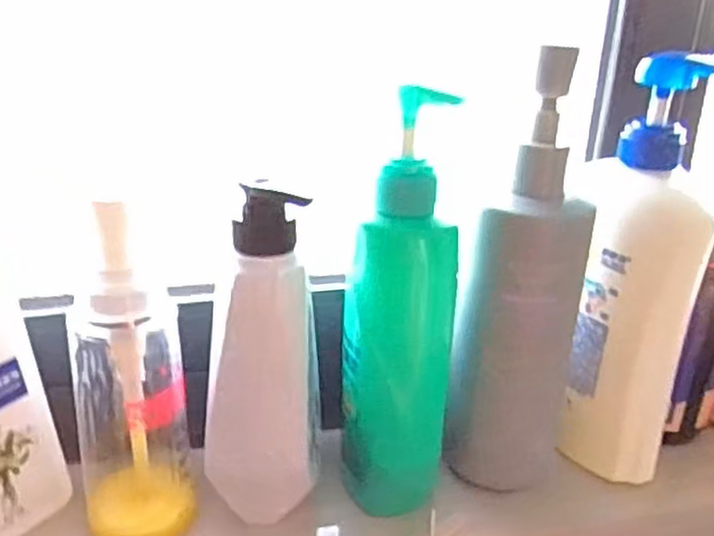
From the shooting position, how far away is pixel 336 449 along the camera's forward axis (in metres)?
0.460

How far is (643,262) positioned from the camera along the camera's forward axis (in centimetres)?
42.4

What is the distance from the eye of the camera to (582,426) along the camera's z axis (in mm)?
472

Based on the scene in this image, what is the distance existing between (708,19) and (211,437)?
0.440 meters

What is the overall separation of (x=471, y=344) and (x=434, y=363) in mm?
51

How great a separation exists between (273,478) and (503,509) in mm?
159

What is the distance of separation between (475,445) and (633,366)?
0.111m

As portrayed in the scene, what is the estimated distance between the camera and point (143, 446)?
0.413 meters

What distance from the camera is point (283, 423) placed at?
0.390 meters

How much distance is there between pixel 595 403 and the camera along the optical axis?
46.5 cm

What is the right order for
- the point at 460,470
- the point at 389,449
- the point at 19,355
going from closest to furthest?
the point at 19,355 → the point at 389,449 → the point at 460,470

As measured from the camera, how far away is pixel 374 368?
16.16 inches

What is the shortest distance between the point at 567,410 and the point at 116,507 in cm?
29.1

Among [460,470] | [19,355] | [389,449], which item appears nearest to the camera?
[19,355]

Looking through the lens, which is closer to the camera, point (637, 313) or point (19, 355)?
point (19, 355)

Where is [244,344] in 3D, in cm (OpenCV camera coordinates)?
(-6.0, 4.1, 37.8)

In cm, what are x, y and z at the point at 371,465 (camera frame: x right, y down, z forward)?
(0.9, 11.8, 42.9)

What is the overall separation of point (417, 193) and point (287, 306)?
0.301ft

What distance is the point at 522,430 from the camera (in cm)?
45.7

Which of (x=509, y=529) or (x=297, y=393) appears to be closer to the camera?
(x=297, y=393)

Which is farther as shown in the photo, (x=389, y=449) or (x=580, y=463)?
(x=580, y=463)

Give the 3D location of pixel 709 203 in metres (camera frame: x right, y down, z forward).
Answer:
(0.669, -0.122, 1.353)

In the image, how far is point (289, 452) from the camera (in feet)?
1.299
